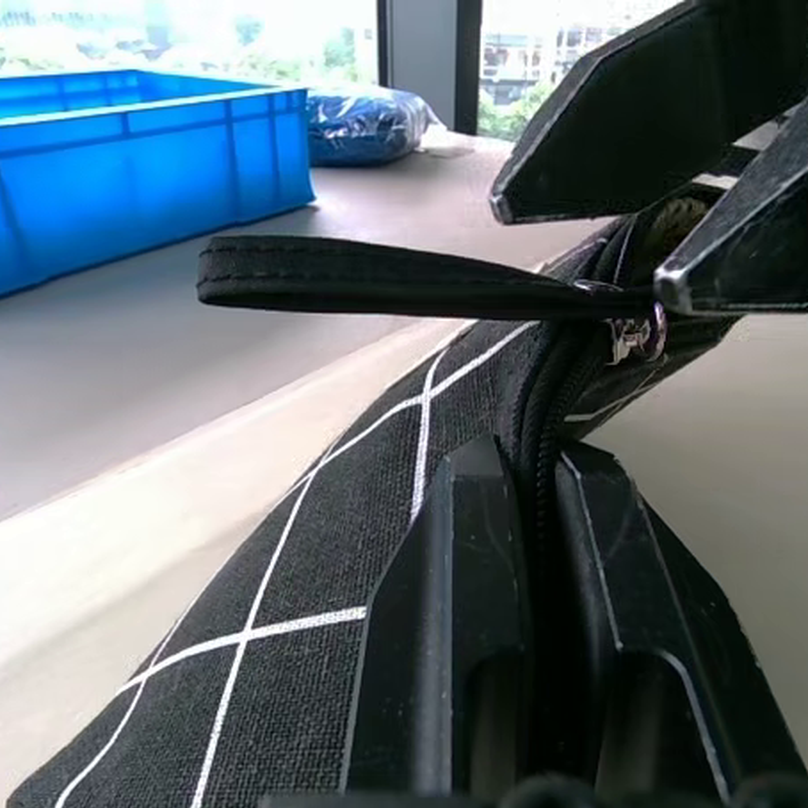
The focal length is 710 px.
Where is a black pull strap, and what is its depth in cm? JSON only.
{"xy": [276, 274], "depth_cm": 8.5}
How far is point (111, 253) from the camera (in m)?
0.419
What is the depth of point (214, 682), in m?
0.113
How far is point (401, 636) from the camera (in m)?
0.062
